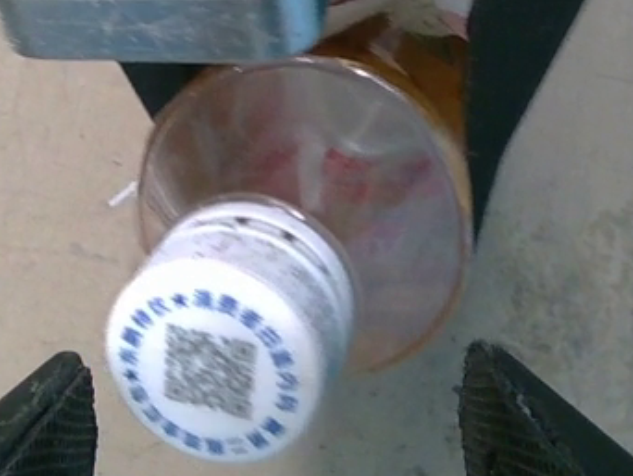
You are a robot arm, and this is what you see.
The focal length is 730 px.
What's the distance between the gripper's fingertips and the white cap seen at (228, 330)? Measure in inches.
About 0.5 in.
